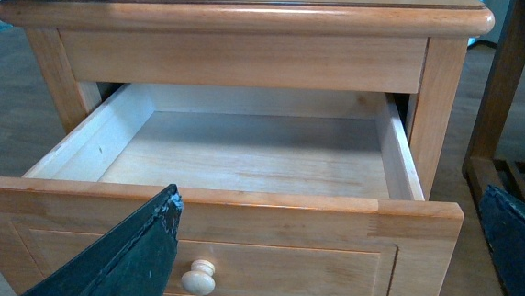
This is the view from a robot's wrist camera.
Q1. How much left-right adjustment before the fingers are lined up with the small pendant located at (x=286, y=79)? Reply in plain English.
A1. I don't see any small pendant in this image.

